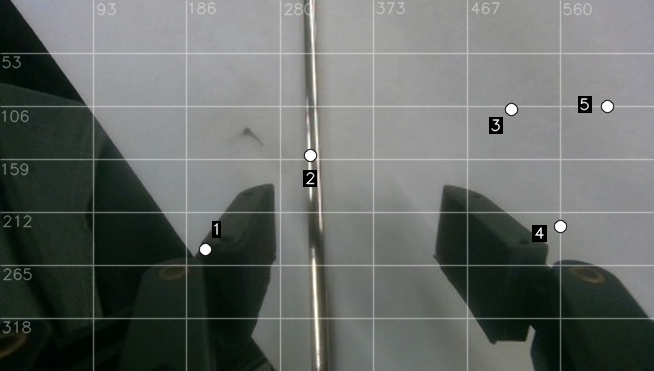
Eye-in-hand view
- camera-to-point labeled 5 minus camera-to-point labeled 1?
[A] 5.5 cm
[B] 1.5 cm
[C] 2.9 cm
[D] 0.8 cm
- A
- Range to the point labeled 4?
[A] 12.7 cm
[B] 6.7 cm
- A
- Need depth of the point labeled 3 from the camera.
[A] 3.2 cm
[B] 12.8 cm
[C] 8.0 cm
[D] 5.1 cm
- B
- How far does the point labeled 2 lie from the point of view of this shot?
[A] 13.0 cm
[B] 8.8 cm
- A
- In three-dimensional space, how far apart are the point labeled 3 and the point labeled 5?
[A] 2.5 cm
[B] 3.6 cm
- B
